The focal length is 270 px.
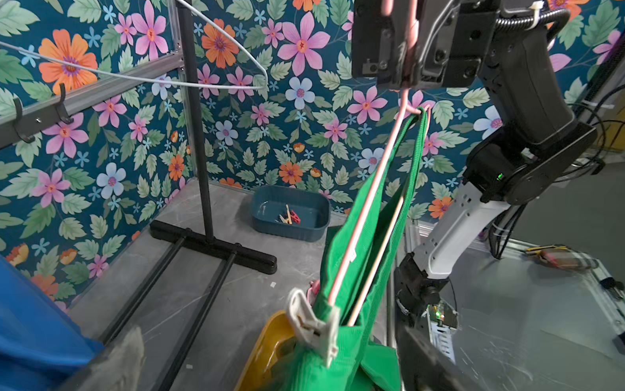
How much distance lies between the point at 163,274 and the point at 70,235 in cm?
22.8

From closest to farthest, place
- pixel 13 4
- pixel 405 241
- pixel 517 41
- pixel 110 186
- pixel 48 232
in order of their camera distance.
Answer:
pixel 517 41 → pixel 13 4 → pixel 48 232 → pixel 110 186 → pixel 405 241

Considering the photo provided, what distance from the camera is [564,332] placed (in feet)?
2.417

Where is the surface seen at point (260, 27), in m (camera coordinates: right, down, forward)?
(-0.150, -0.443, 0.731)

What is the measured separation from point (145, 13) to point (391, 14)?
2.343 ft

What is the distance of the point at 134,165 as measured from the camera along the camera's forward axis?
2.272 feet

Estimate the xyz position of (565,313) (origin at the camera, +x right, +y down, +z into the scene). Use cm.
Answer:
(63.8, 28.2, 78.2)

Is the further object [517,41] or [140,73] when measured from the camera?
[140,73]

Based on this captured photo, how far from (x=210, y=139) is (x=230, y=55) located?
11.81 inches

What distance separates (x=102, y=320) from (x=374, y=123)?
2.800 feet

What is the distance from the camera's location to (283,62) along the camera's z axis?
0.771 meters

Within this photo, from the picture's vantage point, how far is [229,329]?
58.4cm

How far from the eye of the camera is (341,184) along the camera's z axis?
95.8 centimetres

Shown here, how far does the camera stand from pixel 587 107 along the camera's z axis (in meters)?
0.690

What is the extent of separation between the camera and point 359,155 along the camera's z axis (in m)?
0.887

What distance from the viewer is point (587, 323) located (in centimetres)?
77.0

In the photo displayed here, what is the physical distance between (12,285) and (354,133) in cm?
79.9

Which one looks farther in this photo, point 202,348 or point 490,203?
point 202,348

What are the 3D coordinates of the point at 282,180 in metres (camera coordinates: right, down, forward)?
(-0.121, -0.052, 0.995)

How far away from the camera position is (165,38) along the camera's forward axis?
713mm

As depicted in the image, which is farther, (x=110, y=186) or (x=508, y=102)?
(x=110, y=186)

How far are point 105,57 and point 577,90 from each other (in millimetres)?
1082

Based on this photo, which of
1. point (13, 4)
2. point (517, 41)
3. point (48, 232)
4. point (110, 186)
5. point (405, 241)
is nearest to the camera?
point (517, 41)
